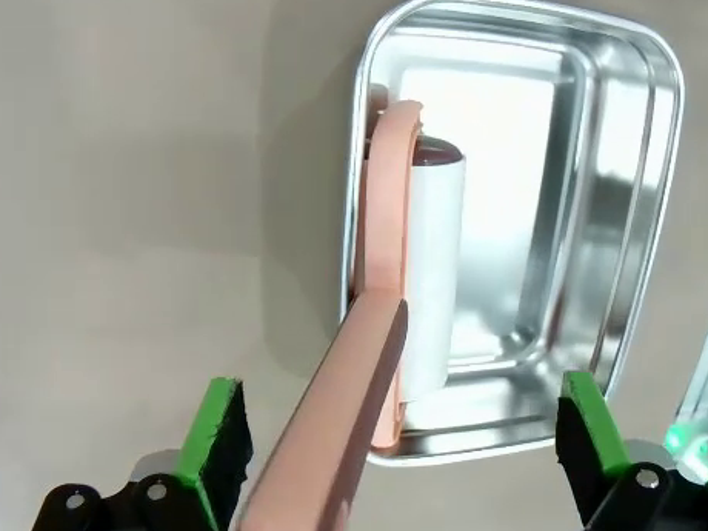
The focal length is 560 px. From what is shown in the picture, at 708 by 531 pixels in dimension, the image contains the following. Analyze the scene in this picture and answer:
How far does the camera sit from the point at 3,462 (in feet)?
0.852

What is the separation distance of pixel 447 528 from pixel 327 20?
1.004 feet

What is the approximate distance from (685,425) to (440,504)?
0.408 metres

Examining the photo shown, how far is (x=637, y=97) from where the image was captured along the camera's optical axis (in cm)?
19.8

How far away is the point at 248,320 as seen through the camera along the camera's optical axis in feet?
0.819

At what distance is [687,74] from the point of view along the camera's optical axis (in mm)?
237

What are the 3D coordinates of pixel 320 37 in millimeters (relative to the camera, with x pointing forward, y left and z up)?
(206, 14, 89)

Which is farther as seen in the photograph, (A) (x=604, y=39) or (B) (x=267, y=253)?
(B) (x=267, y=253)

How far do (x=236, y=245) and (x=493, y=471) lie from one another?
0.208 meters

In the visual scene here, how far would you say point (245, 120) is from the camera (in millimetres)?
215

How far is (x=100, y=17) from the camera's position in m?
0.188

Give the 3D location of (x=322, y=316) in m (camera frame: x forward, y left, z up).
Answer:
(0.255, 0.015, -0.023)

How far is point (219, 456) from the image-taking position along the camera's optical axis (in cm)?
12.0

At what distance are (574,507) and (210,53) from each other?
1.202ft

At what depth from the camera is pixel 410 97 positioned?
221 mm

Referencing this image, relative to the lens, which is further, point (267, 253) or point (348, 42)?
point (267, 253)

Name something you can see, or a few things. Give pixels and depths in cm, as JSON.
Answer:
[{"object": "pink handle", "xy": [343, 448], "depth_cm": 12.1}]

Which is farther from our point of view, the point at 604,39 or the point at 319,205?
the point at 319,205
